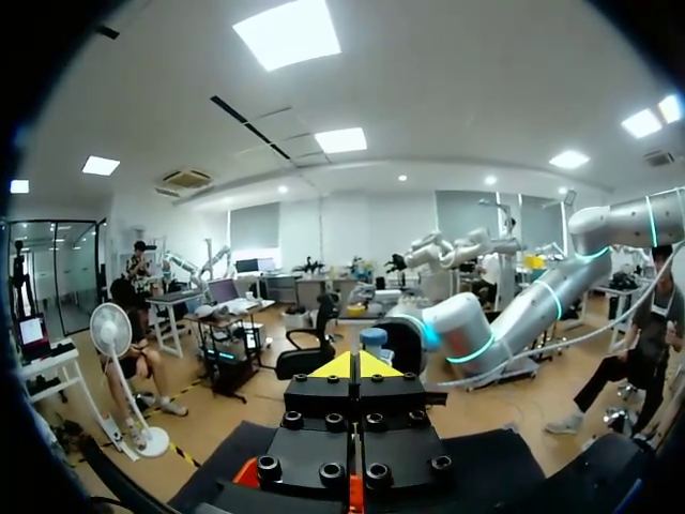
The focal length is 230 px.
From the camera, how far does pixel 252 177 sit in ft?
11.419

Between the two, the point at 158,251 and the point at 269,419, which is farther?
the point at 158,251

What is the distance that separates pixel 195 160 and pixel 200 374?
2.742 m

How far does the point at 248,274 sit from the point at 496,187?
20.254 feet

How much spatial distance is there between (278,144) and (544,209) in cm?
619.0

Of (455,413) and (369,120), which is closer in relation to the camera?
(455,413)

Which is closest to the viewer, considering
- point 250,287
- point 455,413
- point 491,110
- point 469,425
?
point 469,425

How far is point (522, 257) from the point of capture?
12.926ft

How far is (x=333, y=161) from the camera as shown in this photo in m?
3.322

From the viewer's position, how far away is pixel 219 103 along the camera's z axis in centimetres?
137.3

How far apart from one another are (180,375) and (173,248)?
334.2 cm

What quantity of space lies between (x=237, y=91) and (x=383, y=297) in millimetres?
2167

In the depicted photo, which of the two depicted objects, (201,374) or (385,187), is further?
(385,187)

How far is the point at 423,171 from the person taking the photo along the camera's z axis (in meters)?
3.562

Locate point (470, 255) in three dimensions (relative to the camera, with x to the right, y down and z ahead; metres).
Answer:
(0.746, -0.080, 1.313)

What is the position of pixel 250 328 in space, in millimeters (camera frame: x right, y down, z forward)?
(-1198, 707, 2415)

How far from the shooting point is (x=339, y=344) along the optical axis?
2.802 metres

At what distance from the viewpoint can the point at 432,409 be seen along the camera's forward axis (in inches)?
54.41

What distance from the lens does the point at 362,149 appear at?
292.6 centimetres

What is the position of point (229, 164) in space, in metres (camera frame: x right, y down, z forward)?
(-1.865, -1.565, 2.807)

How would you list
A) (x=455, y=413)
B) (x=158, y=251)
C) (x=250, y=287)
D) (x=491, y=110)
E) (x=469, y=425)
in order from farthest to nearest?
(x=250, y=287), (x=158, y=251), (x=491, y=110), (x=455, y=413), (x=469, y=425)

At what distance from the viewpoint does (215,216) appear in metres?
5.215

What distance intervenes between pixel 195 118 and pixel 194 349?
2.798m
